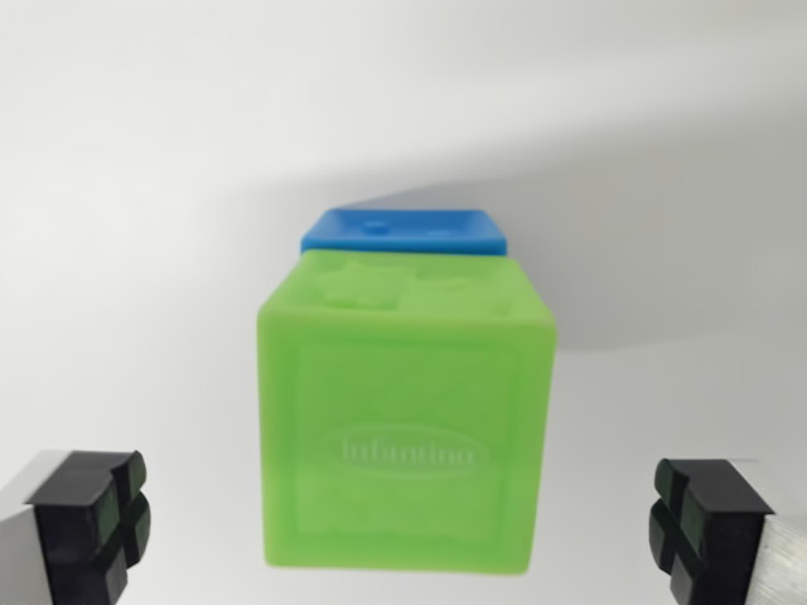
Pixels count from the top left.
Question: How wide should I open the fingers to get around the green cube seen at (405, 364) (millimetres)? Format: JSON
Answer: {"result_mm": 52}

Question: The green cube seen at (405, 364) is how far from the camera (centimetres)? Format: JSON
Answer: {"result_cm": 11.5}

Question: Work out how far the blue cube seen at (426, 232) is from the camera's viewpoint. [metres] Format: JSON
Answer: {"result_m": 0.178}

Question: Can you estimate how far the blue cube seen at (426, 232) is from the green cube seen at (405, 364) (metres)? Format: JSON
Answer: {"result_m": 0.070}

